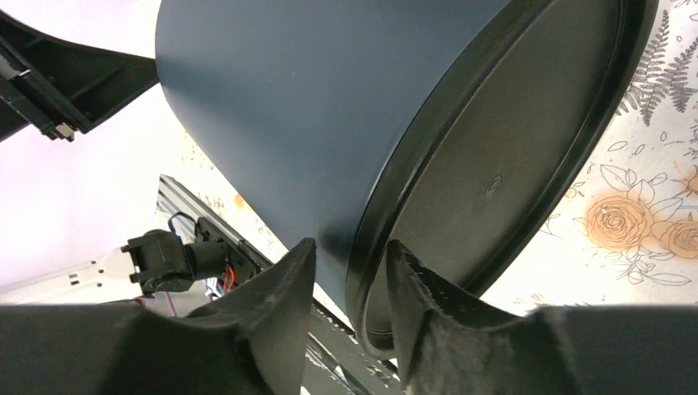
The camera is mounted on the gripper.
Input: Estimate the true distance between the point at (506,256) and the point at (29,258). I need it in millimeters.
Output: Around 838 millimeters.
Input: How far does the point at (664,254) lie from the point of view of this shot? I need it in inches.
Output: That's 9.8 inches.
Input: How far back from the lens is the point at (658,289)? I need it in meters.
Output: 0.251 meters from the camera.
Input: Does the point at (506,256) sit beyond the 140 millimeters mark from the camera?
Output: Yes
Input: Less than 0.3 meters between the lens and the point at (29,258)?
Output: No
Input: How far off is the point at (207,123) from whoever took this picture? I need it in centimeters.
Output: Roughly 20.6 centimeters from the viewpoint.
